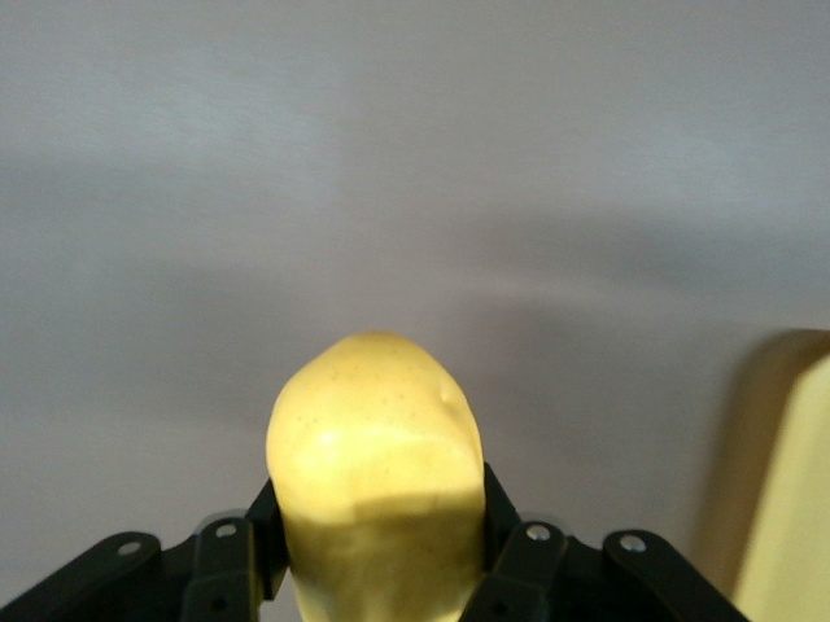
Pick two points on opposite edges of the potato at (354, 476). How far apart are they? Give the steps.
Real span ≈ 5.2 cm
Opposite edges: (271, 476), (483, 476)
Apparent span = 483 − 271 = 212 px
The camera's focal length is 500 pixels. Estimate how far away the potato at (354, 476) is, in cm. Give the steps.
Depth = focal length × real span / apparent span = 500 × 5.2 / 212 = 12.3 cm
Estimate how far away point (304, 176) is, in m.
0.26
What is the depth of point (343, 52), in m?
0.24
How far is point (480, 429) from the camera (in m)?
0.29
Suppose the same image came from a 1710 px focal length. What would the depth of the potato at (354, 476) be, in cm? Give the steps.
Depth = focal length × real span / apparent span = 1710 × 5.2 / 212 = 41.9 cm
